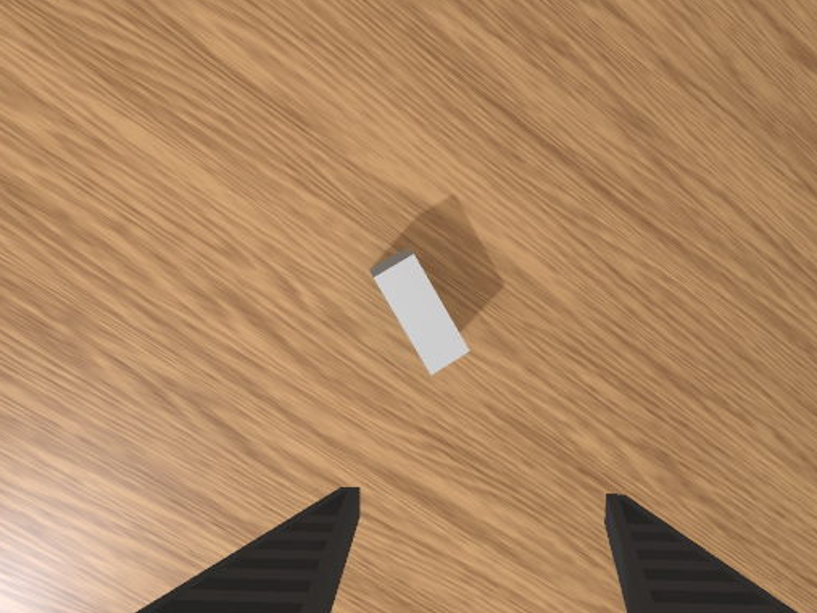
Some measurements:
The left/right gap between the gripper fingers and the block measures 3.2 centimetres to the left.
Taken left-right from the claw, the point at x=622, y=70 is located 7.3 centimetres to the right.
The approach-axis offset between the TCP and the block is 16.5 centimetres.
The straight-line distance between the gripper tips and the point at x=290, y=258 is 21.0 centimetres.
